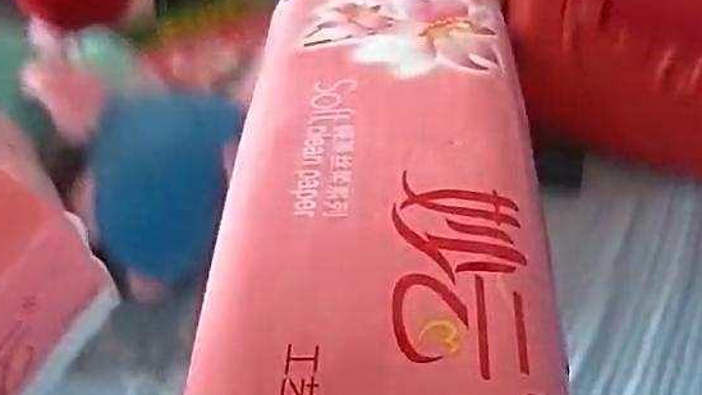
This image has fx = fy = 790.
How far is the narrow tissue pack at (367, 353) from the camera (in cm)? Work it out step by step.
True span ~ 4.5 cm
Opposite edges: (189, 367), (561, 339)
Apparent span = sqrt((561 - 189)**2 + (367 - 339)**2) = 373 px
Depth = focal length * true span / apparent span = 790 * 4.5 / 373 = 9.5 cm
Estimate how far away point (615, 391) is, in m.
0.41
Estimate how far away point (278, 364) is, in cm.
9.0
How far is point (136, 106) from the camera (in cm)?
42.4
